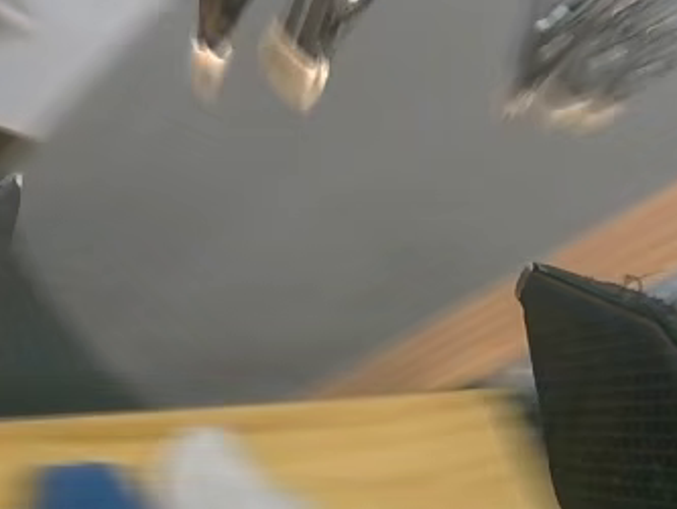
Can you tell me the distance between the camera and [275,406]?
42.7cm

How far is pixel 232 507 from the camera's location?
1.176ft

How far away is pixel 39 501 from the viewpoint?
11.65 inches

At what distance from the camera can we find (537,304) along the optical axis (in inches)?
4.33

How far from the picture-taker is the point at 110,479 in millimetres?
323
